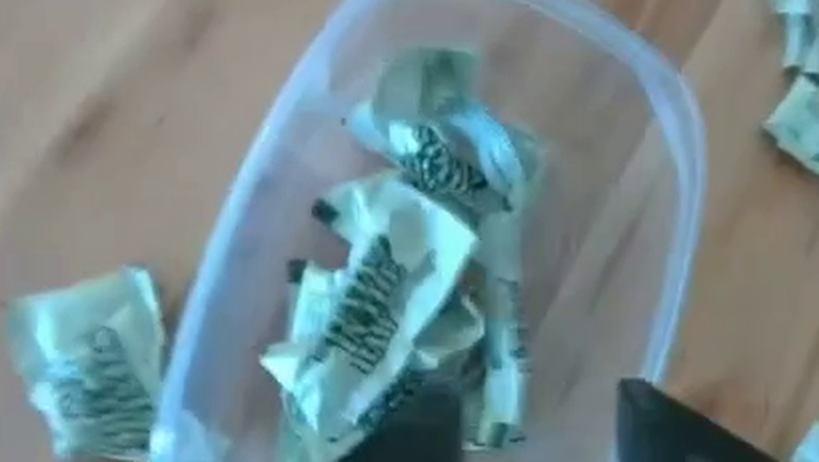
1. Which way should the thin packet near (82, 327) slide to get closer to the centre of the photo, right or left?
right
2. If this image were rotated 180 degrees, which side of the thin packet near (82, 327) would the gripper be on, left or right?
left
